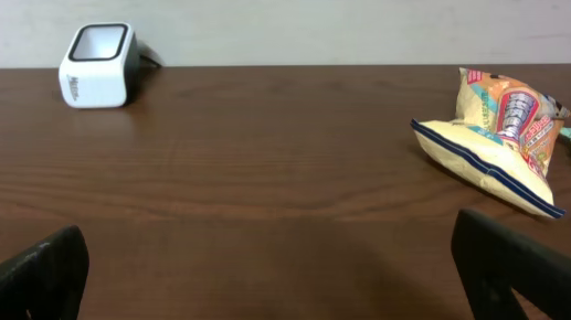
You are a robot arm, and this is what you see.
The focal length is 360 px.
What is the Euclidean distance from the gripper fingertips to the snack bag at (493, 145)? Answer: 31.2 cm
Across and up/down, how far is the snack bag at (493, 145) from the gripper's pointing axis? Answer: 21.0 cm to the right / 8.4 cm down
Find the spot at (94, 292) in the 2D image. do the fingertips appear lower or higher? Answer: higher
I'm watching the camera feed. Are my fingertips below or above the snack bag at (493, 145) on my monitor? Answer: below
